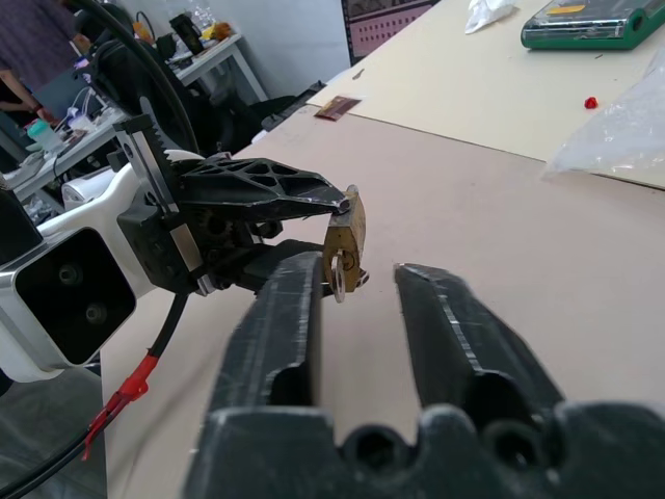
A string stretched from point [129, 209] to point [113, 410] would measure 0.177 m.
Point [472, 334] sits 0.070 m from the camera.
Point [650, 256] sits 0.215 m from the camera.
